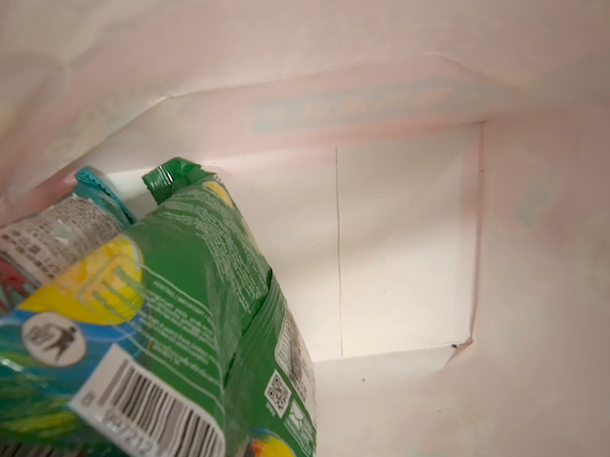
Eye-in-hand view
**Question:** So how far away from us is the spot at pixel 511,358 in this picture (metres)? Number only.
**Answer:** 0.226

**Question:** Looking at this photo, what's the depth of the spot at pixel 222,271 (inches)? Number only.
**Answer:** 5.1

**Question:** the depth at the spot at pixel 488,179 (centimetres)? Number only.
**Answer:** 24.1

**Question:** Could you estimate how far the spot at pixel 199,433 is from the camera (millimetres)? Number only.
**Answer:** 77

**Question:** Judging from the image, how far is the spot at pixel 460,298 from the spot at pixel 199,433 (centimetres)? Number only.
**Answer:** 19.5

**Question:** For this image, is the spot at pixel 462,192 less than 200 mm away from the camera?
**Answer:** No.

